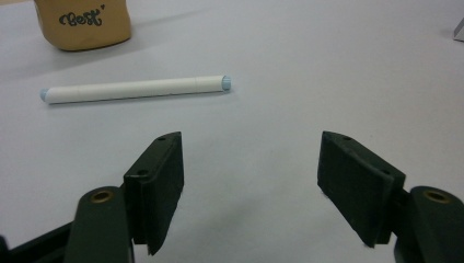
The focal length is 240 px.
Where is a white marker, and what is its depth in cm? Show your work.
Position in the image: (136, 89)
Endpoints: (40, 96), (230, 83)
Span in pixels = √((230 - 40)² + (96 - 83)²) = 190 px
True span ≈ 14.5 cm
Distance from the camera = focal length × true span / span in pixels = 240 × 14.5 / 190 = 18.3 cm
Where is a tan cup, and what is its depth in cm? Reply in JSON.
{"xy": [83, 21], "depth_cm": 20.6}
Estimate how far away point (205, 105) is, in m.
0.187
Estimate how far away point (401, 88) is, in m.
0.208
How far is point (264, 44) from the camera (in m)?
0.247
